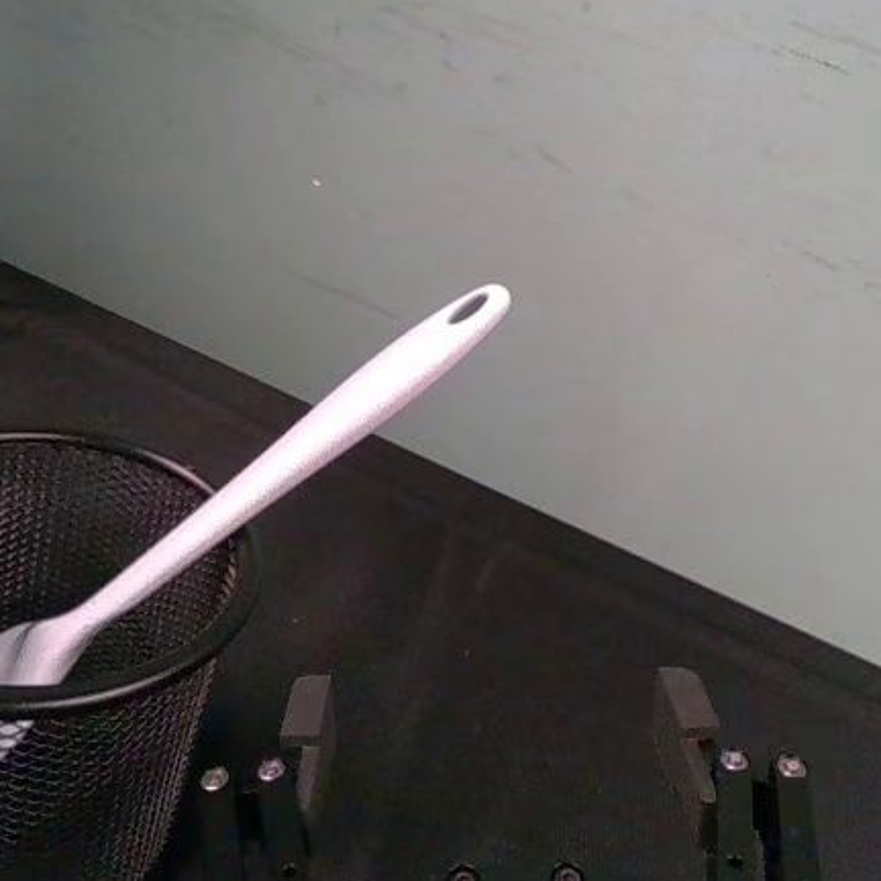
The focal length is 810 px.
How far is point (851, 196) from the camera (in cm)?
61.3
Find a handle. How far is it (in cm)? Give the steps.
Pixel: (406, 370)
Opposite edges: (76, 621), (507, 291)
Span in the image = √((507 − 76)² + (621 − 291)²) = 543 px
True span ≈ 12.9 cm
Depth = focal length × true span ÷ span in the image = 810 × 12.9 ÷ 543 = 19.2 cm
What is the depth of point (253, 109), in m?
0.73
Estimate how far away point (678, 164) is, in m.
0.64
